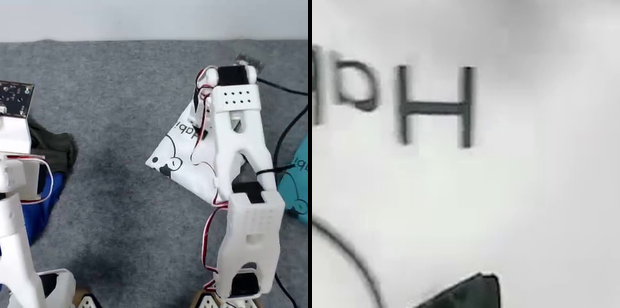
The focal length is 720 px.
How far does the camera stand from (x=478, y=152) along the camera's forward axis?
0.581ft

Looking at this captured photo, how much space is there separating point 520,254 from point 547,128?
1.36 inches

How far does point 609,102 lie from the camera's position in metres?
0.167

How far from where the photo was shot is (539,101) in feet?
0.560

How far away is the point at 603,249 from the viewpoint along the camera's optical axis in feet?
0.589

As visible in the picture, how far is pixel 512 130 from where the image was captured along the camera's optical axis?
174mm

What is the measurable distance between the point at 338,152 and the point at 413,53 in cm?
3.2

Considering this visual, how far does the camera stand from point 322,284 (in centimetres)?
19.6

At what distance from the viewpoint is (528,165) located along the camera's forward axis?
0.176 m

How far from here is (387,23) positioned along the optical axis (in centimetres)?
17.3

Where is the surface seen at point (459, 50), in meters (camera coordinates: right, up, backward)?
(-0.001, 0.024, -0.170)

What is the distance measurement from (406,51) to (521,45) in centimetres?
2.7

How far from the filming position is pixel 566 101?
169 mm

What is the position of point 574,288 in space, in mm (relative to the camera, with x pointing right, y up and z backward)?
(28, -35, -185)

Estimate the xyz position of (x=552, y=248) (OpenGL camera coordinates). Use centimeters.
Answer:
(2.2, -2.4, -18.2)

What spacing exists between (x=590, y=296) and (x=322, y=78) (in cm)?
8.7
